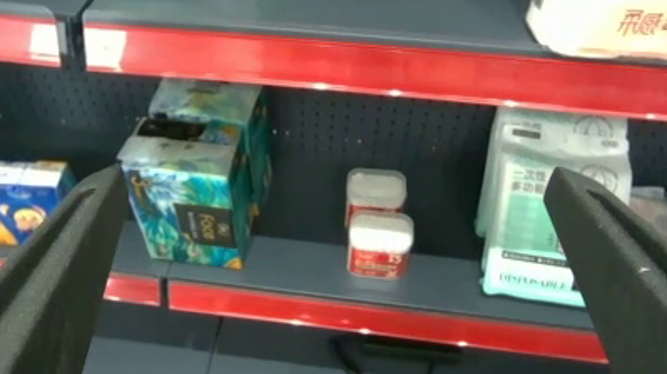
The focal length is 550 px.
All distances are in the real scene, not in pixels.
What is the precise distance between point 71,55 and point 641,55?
0.455m

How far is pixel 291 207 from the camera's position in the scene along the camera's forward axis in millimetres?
823

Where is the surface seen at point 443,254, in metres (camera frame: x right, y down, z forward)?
(0.158, 0.098, 0.790)

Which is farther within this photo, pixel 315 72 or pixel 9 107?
pixel 9 107

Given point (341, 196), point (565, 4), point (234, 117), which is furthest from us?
point (341, 196)

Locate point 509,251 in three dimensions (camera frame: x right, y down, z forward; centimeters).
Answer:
(23.1, 8.6, 73.5)

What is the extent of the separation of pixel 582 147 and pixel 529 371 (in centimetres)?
49.7

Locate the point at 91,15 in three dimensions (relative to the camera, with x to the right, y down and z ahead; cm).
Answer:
(-19.8, -14.0, 44.4)

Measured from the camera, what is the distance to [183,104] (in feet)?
2.237

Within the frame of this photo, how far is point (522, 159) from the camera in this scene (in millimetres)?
747

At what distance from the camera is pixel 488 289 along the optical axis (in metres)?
0.730

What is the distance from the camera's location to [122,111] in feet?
2.882

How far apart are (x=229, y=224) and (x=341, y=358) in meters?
0.467

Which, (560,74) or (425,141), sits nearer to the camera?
(560,74)

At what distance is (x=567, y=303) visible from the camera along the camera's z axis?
73.1 centimetres

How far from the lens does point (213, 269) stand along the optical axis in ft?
2.396

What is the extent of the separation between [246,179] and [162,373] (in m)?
0.476

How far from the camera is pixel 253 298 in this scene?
0.711m

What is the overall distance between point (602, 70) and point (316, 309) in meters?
0.435

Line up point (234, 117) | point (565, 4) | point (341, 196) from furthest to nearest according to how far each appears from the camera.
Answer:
point (341, 196), point (234, 117), point (565, 4)

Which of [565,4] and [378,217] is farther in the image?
[378,217]

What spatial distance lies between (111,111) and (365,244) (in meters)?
0.480

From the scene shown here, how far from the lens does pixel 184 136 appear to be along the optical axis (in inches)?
25.37
